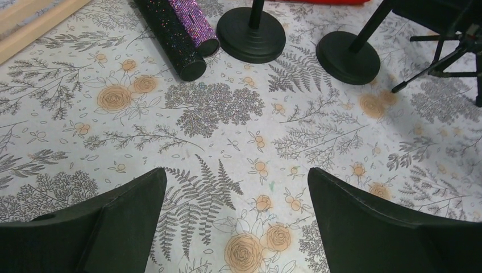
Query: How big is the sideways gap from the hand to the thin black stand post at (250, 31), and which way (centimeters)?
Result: 1.4 right
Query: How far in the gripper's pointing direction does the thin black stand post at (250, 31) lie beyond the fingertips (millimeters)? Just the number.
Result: 283
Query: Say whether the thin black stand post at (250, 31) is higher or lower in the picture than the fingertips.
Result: higher
